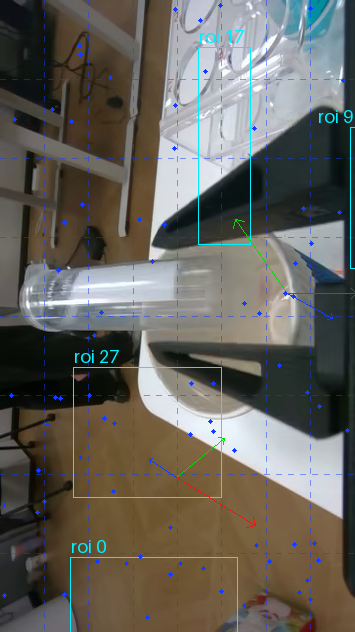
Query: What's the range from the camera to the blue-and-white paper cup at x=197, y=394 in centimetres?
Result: 12.2 centimeters
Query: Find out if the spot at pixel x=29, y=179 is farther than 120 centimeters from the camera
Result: yes
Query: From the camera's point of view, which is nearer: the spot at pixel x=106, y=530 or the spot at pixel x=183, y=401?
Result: the spot at pixel x=183, y=401
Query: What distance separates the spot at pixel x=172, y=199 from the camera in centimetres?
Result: 27.5 centimeters
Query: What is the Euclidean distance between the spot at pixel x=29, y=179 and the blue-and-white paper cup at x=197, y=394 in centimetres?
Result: 334.1 centimeters
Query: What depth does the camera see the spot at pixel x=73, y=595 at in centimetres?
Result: 197.0 centimeters
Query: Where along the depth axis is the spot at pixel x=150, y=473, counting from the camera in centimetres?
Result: 142.8 centimeters
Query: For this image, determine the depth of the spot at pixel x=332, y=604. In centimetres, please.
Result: 82.0 centimeters
